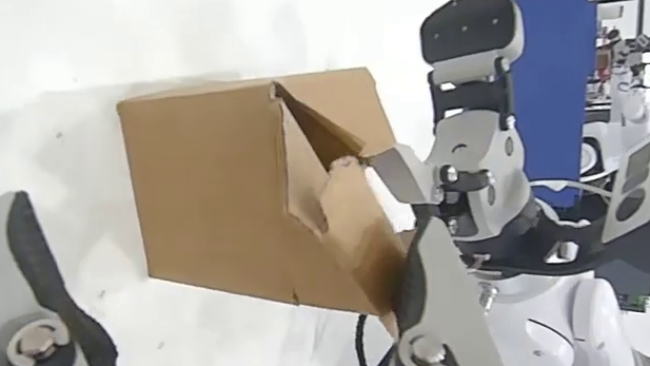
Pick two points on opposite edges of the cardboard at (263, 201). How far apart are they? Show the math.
True size ≈ 8.0 cm
Edges: (251, 80), (274, 300)
Size in the image = √((274 − 251)² + (300 − 80)²) = 221 px
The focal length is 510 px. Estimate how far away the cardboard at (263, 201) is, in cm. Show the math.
Distance = focal length × true size ÷ size in the image = 510 × 8.0 ÷ 221 = 18.5 cm
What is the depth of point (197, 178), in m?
0.195
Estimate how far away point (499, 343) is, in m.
0.368
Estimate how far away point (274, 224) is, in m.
0.180
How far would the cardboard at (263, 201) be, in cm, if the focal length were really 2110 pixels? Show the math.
Distance = focal length × true size ÷ size in the image = 2110 × 8.0 ÷ 221 = 76.4 cm
